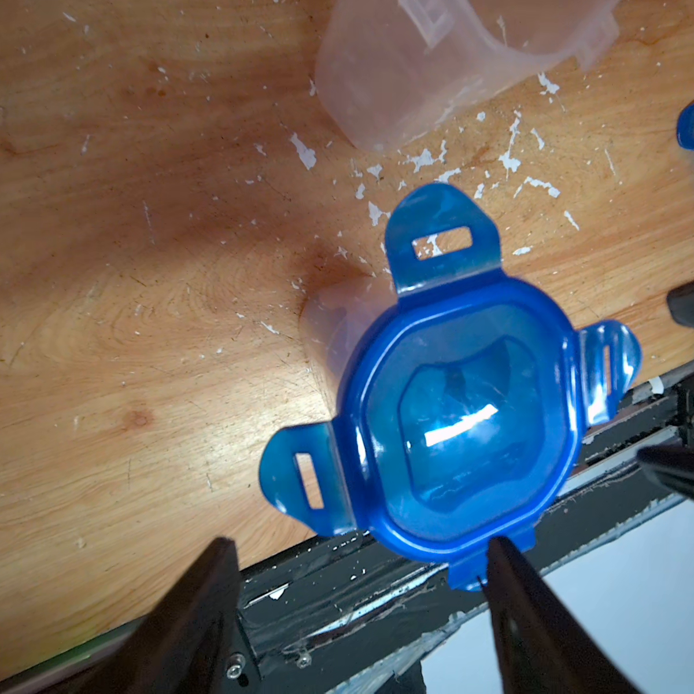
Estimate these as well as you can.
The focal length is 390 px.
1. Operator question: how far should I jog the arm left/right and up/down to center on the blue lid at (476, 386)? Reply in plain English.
Correction is 3.3 centimetres to the right and 2.5 centimetres up.
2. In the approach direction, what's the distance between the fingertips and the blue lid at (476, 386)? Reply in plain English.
3.2 centimetres forward.
